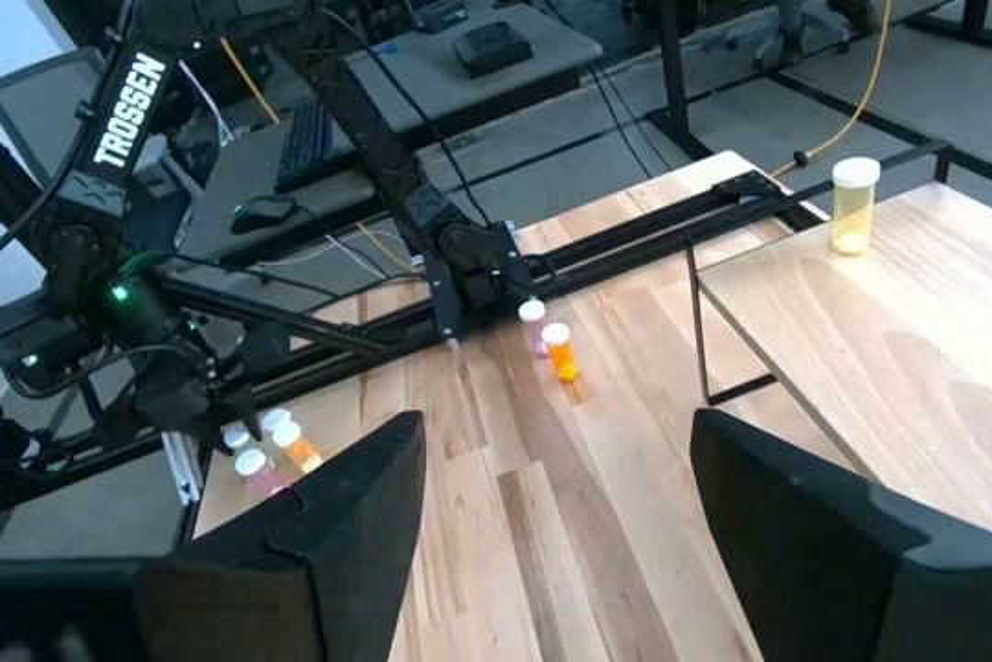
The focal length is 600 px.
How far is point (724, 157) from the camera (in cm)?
85.5
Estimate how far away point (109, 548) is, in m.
1.790
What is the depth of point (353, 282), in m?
0.981
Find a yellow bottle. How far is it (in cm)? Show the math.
Location: (856, 171)
Edges: (856, 159), (856, 254)
Size in the image = 254 − 159 = 95 px
Physical size ≈ 6.6 cm
Distance = focal length × physical size / size in the image = 600 × 6.6 / 95 = 41.7 cm
